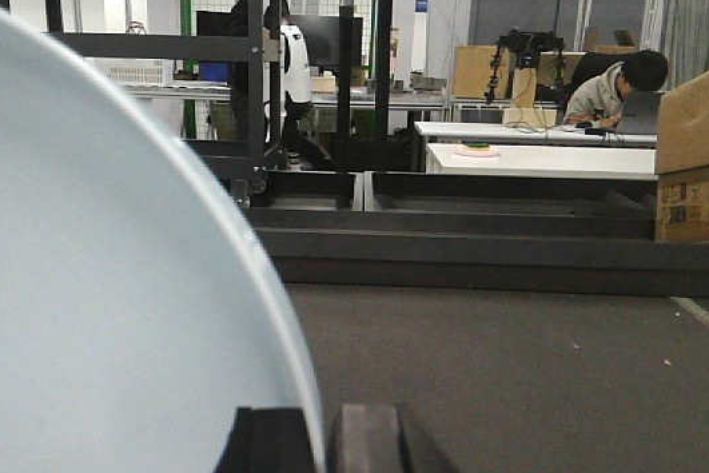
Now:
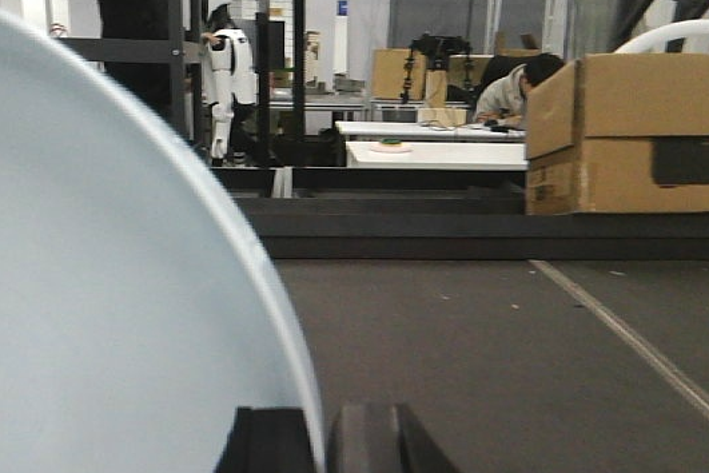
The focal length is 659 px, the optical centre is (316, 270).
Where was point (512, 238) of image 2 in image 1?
[648, 270]
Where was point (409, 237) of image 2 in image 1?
[521, 264]
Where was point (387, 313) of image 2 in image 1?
[504, 363]
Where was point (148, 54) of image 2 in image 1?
[225, 50]
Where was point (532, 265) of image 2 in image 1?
[676, 304]
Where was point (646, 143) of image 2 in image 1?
out of view
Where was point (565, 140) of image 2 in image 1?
out of view
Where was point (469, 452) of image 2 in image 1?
out of view
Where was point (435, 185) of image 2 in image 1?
[530, 194]
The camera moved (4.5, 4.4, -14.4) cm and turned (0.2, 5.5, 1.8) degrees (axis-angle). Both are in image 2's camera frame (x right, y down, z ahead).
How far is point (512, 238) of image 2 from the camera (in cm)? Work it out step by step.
Match in image 1: (648, 270)
Lens distortion: small
With the camera's turn undone = (648, 270) rotated by (-0.2, -5.5, -1.8) degrees = (572, 263)
Disparity in x = 572 - 512 = 60 px
Pixels from centre = 572 - 316 = 256 px
Depth = (focal length * move right - pixels from centre * move ahead) / disparity = (659 * 4.5 - 256 * (-14.4)) / 60 = (2965.5 - (-3686.4)) / 60 = 6651.9 / 60 = 110.9 cm
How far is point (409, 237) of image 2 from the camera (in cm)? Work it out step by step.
Match in image 1: (521, 264)
Lens distortion: small
With the camera's turn undone = (521, 264) rotated by (-0.2, -5.5, -1.8) degrees = (453, 261)
Disparity in x = 453 - 409 = 44 px
Pixels from centre = 453 - 316 = 137 px
Depth = (focal length * move right - pixels from centre * move ahead) / disparity = (659 * 4.5 - 137 * (-14.4)) / 44 = (2965.5 - (-1972.8)) / 44 = 4938.3 / 44 = 112.2 cm
